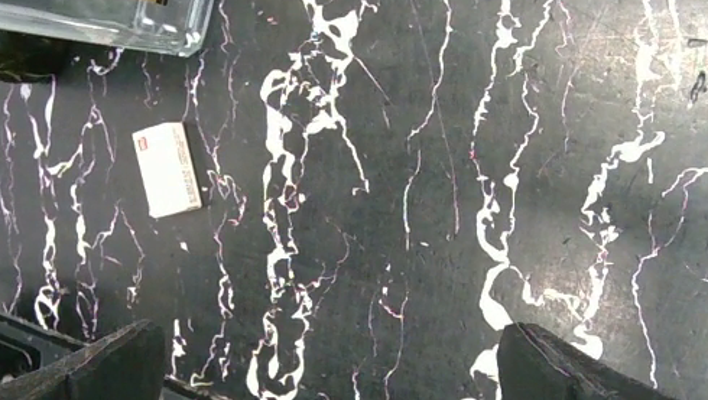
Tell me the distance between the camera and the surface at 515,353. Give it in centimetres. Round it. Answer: about 13 cm
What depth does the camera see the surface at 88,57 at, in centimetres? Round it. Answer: about 44 cm
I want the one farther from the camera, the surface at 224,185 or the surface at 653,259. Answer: the surface at 224,185
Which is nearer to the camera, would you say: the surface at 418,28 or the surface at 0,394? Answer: the surface at 0,394
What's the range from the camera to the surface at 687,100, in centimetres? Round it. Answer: about 28 cm
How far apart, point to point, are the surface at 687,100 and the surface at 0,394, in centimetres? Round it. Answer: about 28 cm
